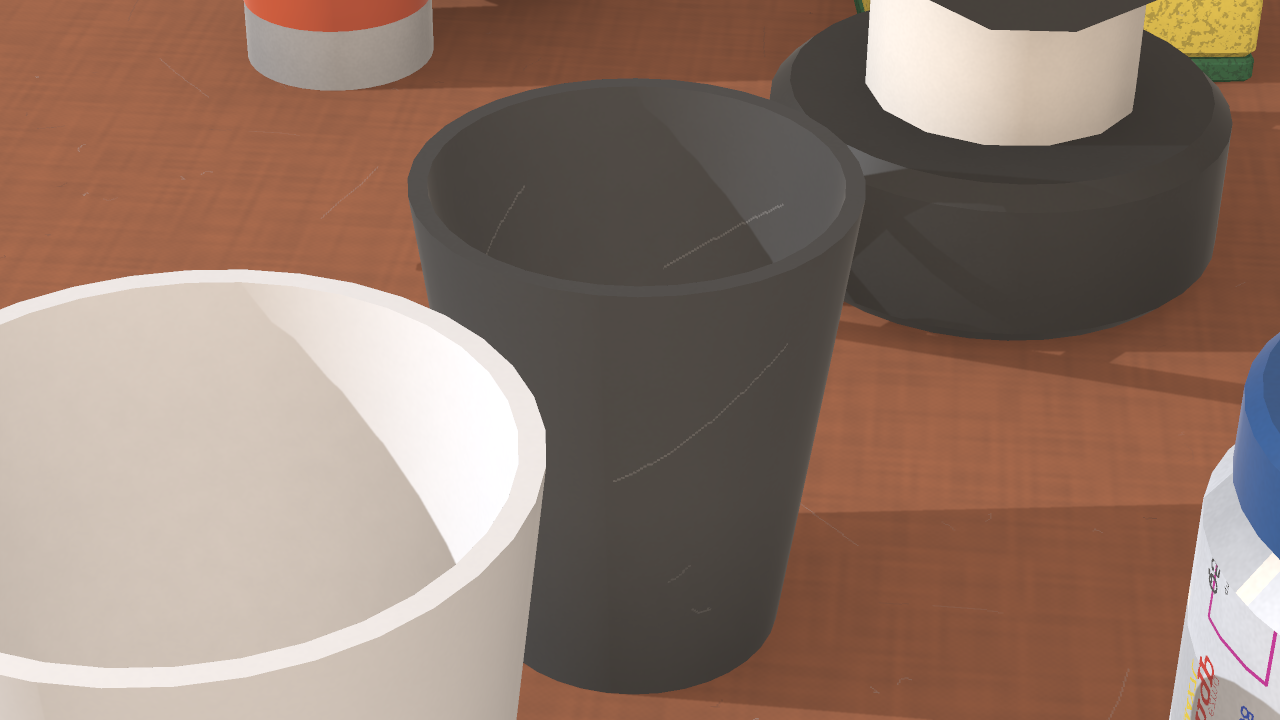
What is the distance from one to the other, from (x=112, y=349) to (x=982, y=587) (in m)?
0.184

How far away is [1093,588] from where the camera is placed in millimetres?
440

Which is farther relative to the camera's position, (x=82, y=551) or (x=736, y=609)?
(x=736, y=609)

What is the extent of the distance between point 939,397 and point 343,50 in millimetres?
180

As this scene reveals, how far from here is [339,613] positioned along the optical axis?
325 mm

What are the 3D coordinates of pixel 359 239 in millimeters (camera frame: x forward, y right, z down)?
(539, -59, -25)

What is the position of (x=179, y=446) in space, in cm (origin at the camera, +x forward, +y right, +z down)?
(31.6, -5.7, 1.1)

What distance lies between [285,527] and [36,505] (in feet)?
0.101

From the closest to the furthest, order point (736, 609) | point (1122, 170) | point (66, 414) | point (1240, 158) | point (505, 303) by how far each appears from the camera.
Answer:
point (66, 414) → point (505, 303) → point (736, 609) → point (1122, 170) → point (1240, 158)

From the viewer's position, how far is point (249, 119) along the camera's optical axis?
58.6 centimetres

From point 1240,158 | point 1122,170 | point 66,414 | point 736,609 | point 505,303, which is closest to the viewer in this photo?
point 66,414

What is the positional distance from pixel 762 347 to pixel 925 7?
141mm

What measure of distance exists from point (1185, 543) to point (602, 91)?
131mm

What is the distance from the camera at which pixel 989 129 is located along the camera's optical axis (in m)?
0.501

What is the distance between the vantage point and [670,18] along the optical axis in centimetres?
63.4

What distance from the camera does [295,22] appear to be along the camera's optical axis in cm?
59.0

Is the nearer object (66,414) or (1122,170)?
(66,414)

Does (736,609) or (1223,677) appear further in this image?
(736,609)

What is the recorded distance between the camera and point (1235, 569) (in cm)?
31.9

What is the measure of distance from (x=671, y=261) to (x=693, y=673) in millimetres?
69

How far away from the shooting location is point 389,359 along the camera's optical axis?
30.5 cm

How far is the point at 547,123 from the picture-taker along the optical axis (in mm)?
418

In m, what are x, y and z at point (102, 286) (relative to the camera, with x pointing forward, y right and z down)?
(0.306, -0.064, -0.009)
